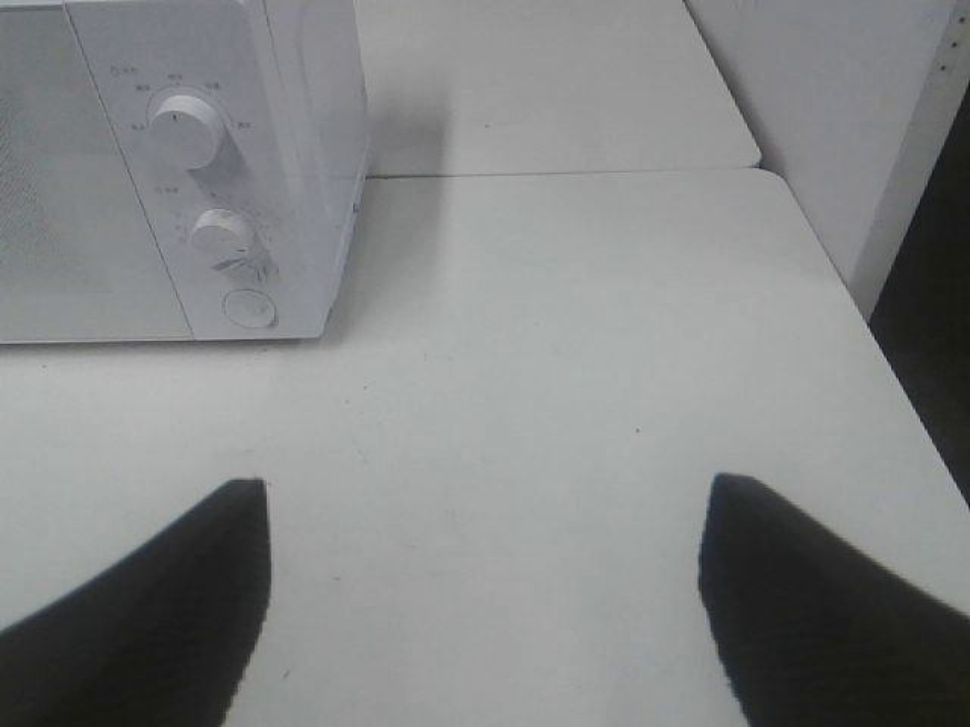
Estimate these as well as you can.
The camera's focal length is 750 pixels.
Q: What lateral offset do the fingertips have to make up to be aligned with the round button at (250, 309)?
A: Just about 15.3 cm to the left.
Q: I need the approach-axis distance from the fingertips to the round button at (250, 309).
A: Close to 40.0 cm.
